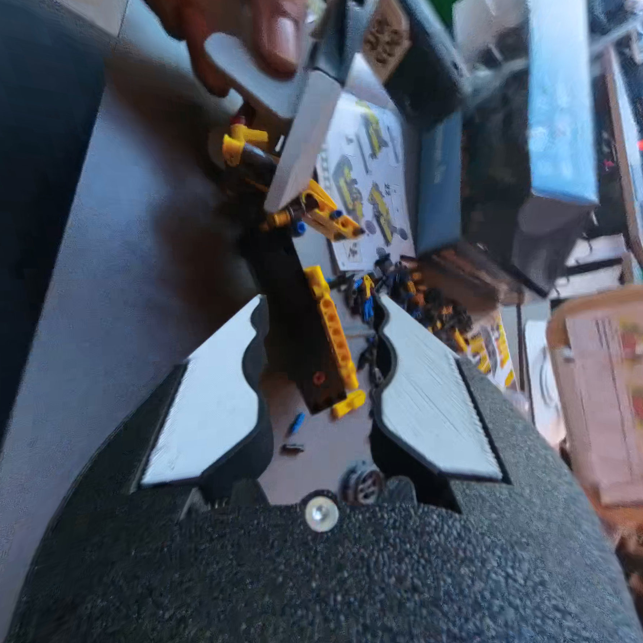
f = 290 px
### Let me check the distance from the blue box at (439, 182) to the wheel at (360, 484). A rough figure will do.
0.32 m.

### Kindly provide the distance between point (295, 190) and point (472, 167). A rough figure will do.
0.33 m.

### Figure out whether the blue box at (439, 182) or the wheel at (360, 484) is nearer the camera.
The wheel.

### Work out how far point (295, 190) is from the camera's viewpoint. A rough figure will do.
0.13 m.

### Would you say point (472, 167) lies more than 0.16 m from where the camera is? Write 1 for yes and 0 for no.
1

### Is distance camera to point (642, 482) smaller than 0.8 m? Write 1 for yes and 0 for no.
1

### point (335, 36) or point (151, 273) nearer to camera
Point (335, 36).

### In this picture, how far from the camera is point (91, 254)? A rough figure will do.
0.16 m.

